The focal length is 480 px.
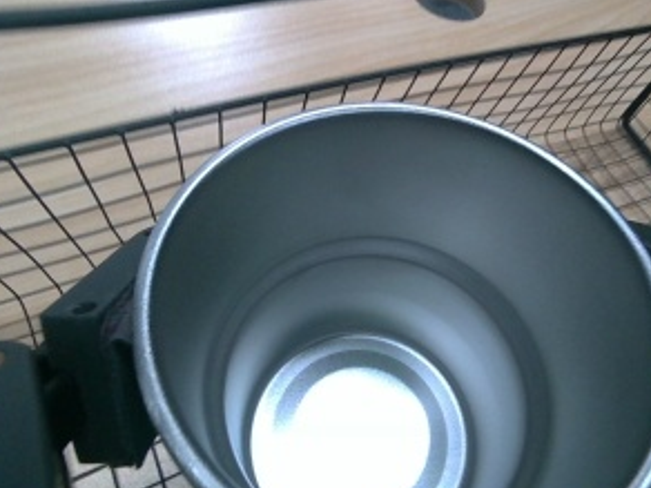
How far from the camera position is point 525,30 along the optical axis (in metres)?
0.302

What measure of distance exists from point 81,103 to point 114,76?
0.022 m

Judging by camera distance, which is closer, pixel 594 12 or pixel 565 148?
pixel 565 148

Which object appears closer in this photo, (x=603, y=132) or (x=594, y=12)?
(x=603, y=132)

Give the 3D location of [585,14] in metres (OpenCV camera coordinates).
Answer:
(0.179, -0.158, 0.318)

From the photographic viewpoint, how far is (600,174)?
0.805ft

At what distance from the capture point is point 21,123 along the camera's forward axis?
227 mm

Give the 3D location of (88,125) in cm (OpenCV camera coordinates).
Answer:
(-10.7, -5.4, 23.0)

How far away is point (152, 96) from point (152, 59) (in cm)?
2.6

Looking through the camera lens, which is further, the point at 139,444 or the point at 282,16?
the point at 282,16

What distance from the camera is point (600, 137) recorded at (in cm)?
25.9

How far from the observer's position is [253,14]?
279mm

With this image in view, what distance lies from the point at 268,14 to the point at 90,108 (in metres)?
0.112

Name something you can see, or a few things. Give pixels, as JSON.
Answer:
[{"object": "cup", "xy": [400, 319]}]

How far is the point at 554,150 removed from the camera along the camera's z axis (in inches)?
9.90

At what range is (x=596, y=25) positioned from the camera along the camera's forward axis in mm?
313

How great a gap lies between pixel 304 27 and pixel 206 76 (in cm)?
6.7

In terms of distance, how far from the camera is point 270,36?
0.892ft
